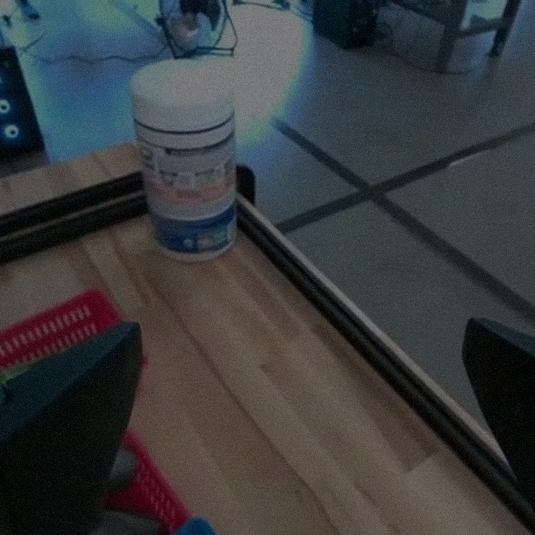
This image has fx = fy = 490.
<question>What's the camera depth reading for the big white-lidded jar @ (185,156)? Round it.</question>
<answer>Approximately 49 centimetres.</answer>
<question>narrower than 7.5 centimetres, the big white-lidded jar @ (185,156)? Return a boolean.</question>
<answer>false</answer>
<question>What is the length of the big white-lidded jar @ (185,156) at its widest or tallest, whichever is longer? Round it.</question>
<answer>22 centimetres.</answer>
